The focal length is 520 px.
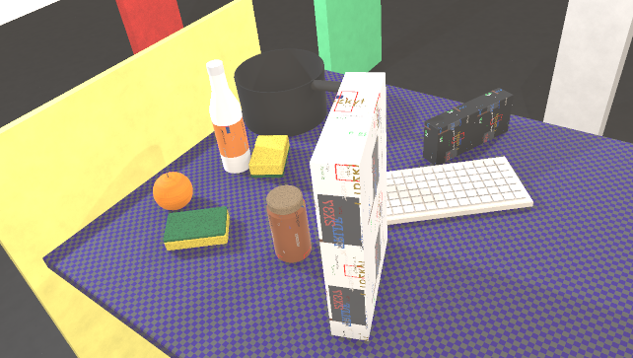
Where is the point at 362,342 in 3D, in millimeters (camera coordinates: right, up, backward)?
(64, -228, -734)

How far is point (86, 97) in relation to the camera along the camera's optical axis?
3.521 ft

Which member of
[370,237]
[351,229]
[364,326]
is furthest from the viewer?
[364,326]

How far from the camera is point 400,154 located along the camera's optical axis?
1056 mm

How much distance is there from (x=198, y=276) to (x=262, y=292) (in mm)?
117

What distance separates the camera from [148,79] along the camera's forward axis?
119.1 cm

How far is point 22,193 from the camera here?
1022mm

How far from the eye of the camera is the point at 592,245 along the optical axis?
0.833m

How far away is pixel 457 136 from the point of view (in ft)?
3.291

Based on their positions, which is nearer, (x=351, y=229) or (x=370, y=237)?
(x=351, y=229)

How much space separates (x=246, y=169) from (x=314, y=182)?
1.688ft

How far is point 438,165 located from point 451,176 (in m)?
0.041

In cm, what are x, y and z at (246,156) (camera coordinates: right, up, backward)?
(-14.0, 4.6, -105.0)

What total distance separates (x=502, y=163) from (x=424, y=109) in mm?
251

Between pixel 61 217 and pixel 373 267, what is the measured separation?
74.4cm

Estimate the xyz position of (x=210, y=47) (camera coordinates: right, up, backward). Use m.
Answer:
(-0.270, 0.334, -1.320)

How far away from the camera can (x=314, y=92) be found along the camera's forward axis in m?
1.107

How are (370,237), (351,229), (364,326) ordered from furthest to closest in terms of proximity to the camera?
(364,326), (370,237), (351,229)

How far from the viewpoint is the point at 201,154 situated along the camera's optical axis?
1.122 m

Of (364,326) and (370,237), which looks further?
(364,326)

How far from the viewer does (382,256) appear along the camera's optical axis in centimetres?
82.0

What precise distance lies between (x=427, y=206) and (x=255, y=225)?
303 millimetres
